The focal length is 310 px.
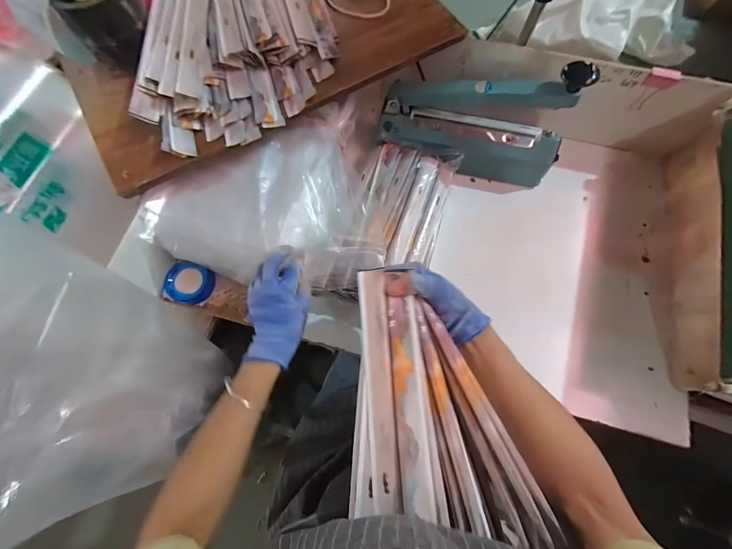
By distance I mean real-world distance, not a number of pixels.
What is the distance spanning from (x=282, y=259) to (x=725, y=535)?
1.142 meters

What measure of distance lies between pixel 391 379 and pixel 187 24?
0.548m

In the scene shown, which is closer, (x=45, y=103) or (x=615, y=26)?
(x=45, y=103)

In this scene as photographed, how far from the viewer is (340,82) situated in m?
0.443

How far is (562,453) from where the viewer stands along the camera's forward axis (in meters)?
0.283

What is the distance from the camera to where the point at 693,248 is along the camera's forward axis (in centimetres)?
48.6

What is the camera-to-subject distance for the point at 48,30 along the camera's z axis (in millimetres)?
395

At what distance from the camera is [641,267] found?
524 mm

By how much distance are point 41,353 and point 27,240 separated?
0.480 metres

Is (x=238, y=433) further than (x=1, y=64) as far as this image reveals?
No

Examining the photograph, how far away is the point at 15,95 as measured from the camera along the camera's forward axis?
26.39 inches

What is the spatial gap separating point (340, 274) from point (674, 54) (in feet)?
6.235

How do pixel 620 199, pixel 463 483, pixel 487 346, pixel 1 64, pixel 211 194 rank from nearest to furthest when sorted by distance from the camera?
pixel 463 483
pixel 487 346
pixel 211 194
pixel 620 199
pixel 1 64

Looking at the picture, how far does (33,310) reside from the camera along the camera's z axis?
0.981 ft

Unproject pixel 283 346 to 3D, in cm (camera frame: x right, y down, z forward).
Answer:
(-10.3, 8.9, 38.4)

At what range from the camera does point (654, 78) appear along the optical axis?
0.478 m

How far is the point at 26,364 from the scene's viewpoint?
29.4cm

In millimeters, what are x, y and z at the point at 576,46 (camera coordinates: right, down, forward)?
(782, -846, 1149)

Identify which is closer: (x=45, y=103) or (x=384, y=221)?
(x=384, y=221)

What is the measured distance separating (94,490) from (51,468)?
0.056 m

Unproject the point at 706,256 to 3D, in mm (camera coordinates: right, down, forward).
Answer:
(518, -27, 470)

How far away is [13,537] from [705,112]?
0.998m

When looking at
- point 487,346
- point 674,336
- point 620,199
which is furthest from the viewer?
point 620,199
